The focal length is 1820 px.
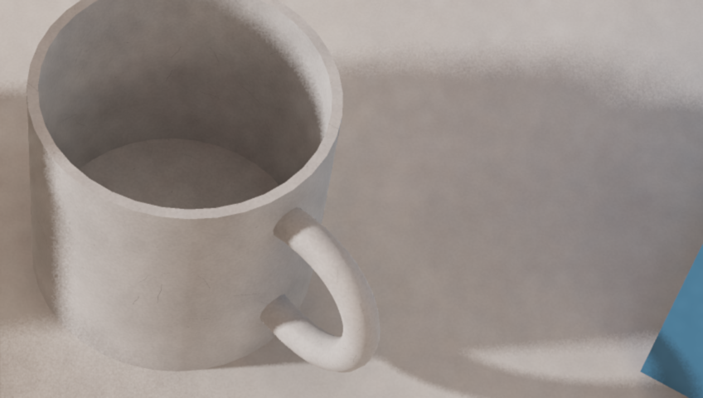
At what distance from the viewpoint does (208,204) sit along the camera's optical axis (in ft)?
1.830

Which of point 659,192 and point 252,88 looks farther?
point 659,192

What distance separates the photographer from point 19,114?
22.61 inches

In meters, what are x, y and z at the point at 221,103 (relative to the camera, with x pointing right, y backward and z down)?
(-0.039, -0.554, -0.029)

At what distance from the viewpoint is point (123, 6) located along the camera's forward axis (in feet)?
1.685

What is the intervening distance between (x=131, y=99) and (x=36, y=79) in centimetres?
6.6

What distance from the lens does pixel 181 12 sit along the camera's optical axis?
0.523m

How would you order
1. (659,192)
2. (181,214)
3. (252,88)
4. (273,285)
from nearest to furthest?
(181,214), (273,285), (252,88), (659,192)

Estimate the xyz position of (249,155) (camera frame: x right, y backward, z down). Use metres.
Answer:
(-0.032, -0.568, -0.014)

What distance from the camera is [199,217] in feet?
1.529

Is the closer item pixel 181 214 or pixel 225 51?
pixel 181 214

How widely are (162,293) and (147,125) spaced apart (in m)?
0.085

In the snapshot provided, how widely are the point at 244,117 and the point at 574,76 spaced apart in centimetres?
12.3

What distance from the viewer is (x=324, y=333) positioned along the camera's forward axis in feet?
1.673

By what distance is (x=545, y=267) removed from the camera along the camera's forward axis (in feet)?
1.852

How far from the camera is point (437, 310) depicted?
550 mm

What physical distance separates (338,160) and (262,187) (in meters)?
0.029

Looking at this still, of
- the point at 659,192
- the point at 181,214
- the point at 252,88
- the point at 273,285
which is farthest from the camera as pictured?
the point at 659,192

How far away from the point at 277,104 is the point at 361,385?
0.087 meters

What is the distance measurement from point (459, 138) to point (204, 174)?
0.085 meters

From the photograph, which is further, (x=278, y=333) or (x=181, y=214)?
(x=278, y=333)

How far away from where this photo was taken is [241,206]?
1.540ft

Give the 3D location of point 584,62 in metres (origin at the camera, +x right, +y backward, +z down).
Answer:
(0.079, -0.616, -0.046)
